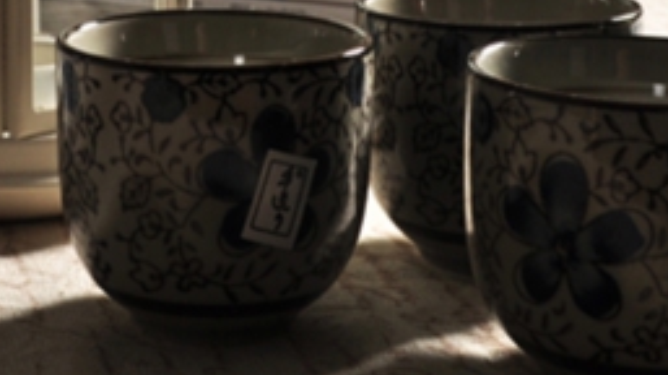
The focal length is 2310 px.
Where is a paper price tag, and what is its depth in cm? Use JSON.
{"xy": [279, 199], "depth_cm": 50.4}
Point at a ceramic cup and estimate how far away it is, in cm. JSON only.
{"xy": [640, 204], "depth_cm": 46.8}
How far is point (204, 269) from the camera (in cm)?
50.2
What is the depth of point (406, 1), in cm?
59.2
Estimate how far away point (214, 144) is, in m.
0.500
